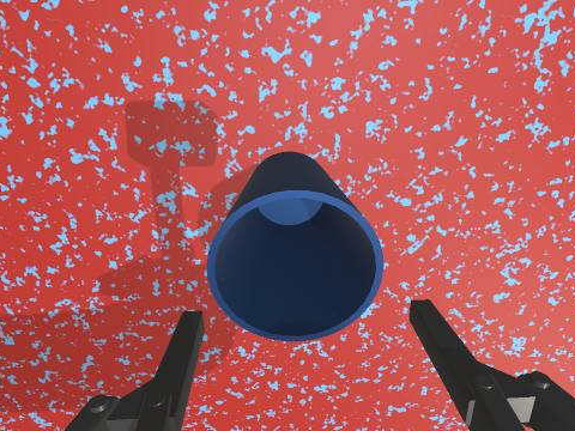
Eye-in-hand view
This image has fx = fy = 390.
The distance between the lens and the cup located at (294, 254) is two hundred fifteen millimetres.
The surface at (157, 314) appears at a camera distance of two hundred seventy millimetres.
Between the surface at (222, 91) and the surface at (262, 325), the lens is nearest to the surface at (262, 325).
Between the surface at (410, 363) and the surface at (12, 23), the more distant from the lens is the surface at (410, 363).
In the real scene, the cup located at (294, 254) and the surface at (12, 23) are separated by one hundred eighty-five millimetres, point to point.
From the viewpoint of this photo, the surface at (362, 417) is three hundred sixteen millimetres away.
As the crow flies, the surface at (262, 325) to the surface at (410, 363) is one hundred seventy-five millimetres.
